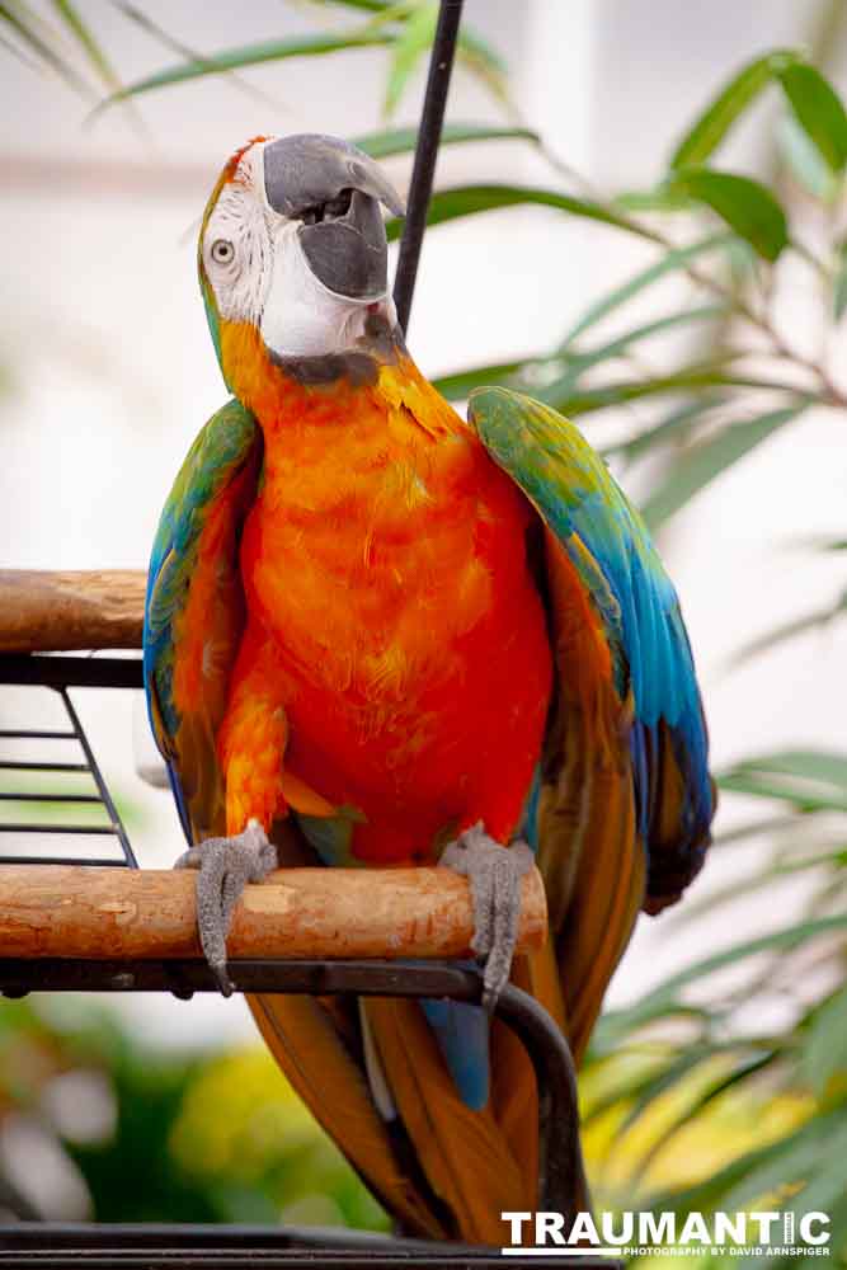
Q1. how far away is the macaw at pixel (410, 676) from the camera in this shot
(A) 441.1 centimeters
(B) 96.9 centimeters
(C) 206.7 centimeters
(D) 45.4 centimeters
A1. B

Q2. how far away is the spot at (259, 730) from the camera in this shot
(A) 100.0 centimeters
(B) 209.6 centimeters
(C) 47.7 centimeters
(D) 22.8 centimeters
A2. A

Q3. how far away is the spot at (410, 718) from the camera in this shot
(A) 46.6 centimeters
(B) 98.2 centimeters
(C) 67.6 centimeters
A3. B

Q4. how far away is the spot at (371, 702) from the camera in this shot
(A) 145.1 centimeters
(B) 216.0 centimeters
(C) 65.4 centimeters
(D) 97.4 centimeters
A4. D

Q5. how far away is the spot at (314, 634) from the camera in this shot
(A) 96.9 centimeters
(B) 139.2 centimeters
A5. A

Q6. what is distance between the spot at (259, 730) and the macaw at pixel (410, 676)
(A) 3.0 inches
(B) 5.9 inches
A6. A

